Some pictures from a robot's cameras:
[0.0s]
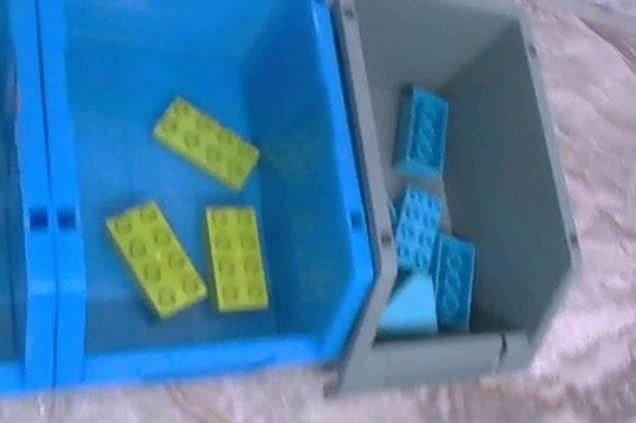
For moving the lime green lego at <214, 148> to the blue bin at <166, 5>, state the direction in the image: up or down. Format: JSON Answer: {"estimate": "up"}
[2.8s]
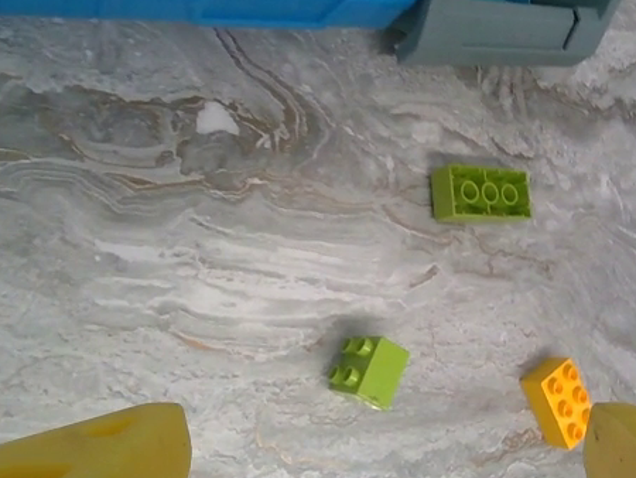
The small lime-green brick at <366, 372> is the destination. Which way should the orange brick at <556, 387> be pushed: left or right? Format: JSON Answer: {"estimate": "left"}
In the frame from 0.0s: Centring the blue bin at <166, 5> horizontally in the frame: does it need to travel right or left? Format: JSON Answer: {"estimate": "right"}
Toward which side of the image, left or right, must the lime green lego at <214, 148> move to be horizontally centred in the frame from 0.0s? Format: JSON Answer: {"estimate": "right"}
